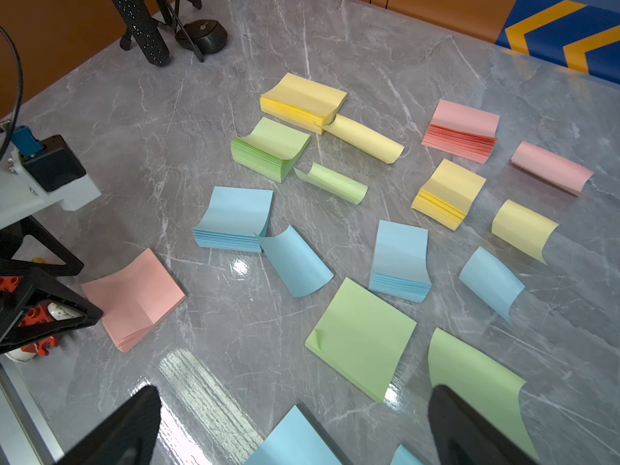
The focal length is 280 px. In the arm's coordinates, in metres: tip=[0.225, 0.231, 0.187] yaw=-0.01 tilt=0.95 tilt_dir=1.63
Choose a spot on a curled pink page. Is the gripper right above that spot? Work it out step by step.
Curled pink page: at (563, 172)
Going straight down, the gripper lands at: (314, 399)
Error right in the image ≈ 0.287 m
Error up in the image ≈ 0.213 m
Image right, in the arm's axes = (cos(yaw), sin(yaw)) = (cos(-0.01), sin(-0.01)) = (1.000, -0.010)
Image up, in the arm's axes = (-sin(yaw), cos(yaw)) = (0.010, 1.000)
Move = error right × image right + error up × image up = 0.287 × (1.000, -0.010) + 0.213 × (0.010, 1.000) = (0.289, 0.210) m
Target = tip + move = (0.225, 0.231) + (0.289, 0.210) = (0.514, 0.441) m
Distance to move = √(0.289² + 0.210²) = 0.357 m
Lined up (within 0.02 m)? 0.357 ≥ 0.02, so no
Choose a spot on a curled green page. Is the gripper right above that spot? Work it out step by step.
Curled green page: at (323, 178)
Going straight down, the gripper lands at: (314, 399)
Error right in the image ≈ 0.017 m
Error up in the image ≈ 0.221 m
Image right, in the arm's axes = (cos(yaw), sin(yaw)) = (cos(-0.01), sin(-0.01)) = (1.000, -0.010)
Image up, in the arm's axes = (-sin(yaw), cos(yaw)) = (0.010, 1.000)
Move = error right × image right + error up × image up = 0.017 × (1.000, -0.010) + 0.221 × (0.010, 1.000) = (0.019, 0.221) m
Target = tip + move = (0.225, 0.231) + (0.019, 0.221) = (0.244, 0.452) m
Distance to move = √(0.019² + 0.221²) = 0.222 m
Lined up (within 0.02 m)? 0.222 ≥ 0.02, so no
